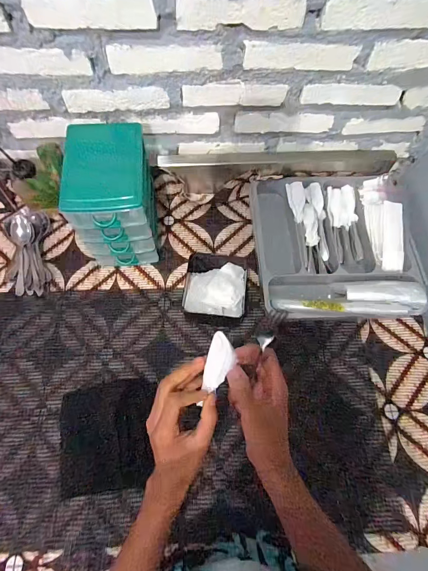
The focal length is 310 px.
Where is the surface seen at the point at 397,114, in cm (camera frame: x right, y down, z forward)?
(38.0, -35.4, 65.0)

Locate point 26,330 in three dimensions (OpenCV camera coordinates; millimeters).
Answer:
(-381, 91, 638)

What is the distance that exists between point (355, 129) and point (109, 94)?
1.684ft

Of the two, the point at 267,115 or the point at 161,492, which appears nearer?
the point at 161,492

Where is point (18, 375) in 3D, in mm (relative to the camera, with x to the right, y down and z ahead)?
(-375, 173, 603)

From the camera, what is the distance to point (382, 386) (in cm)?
60.1

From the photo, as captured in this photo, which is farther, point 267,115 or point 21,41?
point 267,115

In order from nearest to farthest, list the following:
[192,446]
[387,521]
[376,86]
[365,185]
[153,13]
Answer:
[192,446] < [153,13] < [387,521] < [376,86] < [365,185]

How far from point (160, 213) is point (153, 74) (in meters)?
0.287

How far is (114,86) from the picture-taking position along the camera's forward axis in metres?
0.564

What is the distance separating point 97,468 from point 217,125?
0.689 metres

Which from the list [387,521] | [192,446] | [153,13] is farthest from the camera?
[387,521]

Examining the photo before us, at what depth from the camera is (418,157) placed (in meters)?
0.758

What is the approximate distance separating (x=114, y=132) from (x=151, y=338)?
1.287 ft

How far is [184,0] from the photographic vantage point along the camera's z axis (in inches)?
18.00

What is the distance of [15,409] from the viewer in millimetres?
577

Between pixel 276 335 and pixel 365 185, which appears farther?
pixel 365 185

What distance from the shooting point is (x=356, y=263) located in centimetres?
69.9

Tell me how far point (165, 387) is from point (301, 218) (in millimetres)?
498

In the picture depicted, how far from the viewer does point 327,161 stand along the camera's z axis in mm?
762

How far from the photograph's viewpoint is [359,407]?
58.4 cm

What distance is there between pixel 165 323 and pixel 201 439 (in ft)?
1.060

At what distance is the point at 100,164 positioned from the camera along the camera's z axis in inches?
22.18
